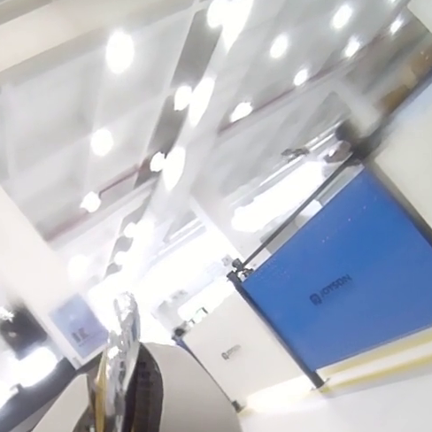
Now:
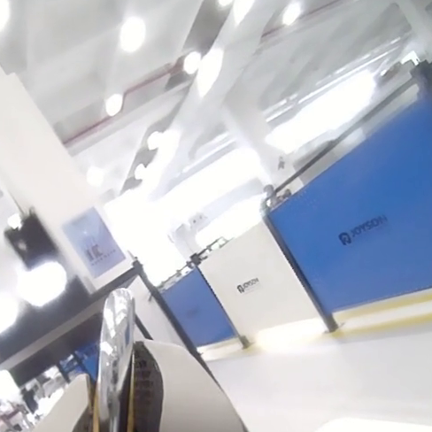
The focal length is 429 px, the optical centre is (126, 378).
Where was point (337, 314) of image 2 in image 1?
[321, 371]
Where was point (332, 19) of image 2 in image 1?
[279, 112]
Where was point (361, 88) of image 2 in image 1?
[312, 170]
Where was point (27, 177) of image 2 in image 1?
[14, 272]
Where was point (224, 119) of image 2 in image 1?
[192, 207]
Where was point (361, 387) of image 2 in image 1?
out of view
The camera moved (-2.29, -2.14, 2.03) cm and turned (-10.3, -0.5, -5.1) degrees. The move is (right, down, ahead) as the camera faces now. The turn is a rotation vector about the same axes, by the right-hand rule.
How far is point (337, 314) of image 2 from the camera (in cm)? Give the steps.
In image 1: (321, 371)
Lens distortion: small
With the camera's turn undone = (321, 371) rotated by (10.3, 0.5, 5.1) degrees = (332, 311)
Shift in x = 332 − 337 = -5 px, too small to triangulate
Depth ≈ 309.3 cm
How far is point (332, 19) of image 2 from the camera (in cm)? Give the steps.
In image 1: (279, 112)
Lens distortion: too large to triangulate
Depth ≈ 516.0 cm
